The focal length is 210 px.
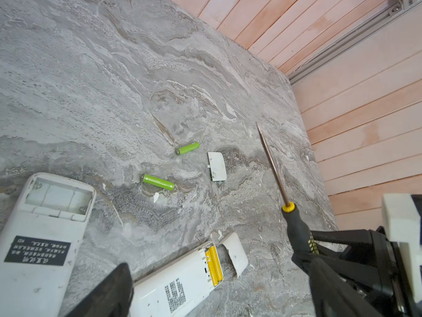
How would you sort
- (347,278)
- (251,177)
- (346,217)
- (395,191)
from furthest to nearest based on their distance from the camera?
(346,217) → (395,191) → (251,177) → (347,278)

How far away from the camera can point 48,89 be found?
22.7 centimetres

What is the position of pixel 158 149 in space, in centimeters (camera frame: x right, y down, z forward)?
(-7.4, -1.2, 29.4)

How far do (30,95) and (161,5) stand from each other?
0.295 m

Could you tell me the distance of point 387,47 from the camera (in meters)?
0.614

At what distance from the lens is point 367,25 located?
0.631 metres

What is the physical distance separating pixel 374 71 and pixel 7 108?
2.861 ft

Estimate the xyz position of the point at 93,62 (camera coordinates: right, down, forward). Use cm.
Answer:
(-15.1, -11.7, 27.0)

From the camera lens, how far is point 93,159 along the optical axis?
0.773 ft

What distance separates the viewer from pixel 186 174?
31.3 centimetres

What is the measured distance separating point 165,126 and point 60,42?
15.3 cm

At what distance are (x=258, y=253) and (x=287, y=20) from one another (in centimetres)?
57.9

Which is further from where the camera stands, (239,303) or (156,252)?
(239,303)

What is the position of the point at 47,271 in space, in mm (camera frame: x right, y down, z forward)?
(-130, 83, 171)

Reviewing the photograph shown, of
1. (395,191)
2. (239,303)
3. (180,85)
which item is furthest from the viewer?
(395,191)

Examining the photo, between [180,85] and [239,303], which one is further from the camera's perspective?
[180,85]

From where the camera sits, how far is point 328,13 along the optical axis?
58.0 centimetres

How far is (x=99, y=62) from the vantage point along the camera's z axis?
0.902ft

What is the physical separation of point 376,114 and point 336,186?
0.825ft

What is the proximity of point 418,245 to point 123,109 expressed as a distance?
1.096 ft

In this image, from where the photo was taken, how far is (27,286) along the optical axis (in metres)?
0.161

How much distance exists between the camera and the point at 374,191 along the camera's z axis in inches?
25.12

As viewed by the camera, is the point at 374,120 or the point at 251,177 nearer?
the point at 251,177
